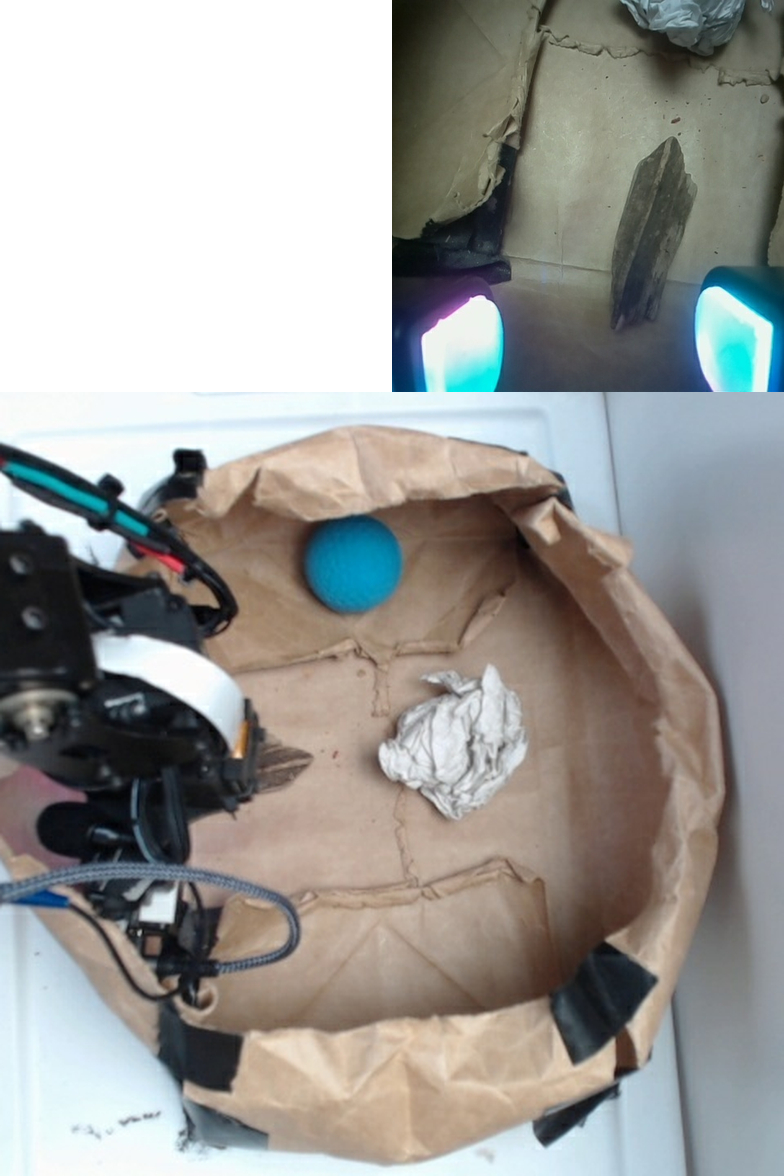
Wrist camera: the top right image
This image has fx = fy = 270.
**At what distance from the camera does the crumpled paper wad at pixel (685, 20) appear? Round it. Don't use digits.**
Eight centimetres

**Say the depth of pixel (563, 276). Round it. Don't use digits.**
Eleven centimetres

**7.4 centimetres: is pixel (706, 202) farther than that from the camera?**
Yes

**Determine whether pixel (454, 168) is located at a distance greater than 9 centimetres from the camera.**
Yes

